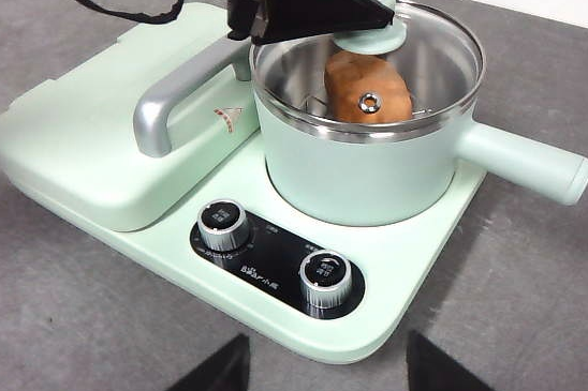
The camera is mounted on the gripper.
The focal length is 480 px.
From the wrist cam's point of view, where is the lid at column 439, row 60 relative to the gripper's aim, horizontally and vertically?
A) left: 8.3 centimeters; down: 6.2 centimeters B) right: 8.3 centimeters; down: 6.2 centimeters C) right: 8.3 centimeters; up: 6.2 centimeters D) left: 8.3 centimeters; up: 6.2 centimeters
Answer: C)
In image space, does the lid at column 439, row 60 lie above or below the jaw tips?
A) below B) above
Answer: B)
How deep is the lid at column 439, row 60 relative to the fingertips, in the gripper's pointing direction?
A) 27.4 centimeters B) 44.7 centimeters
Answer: A)
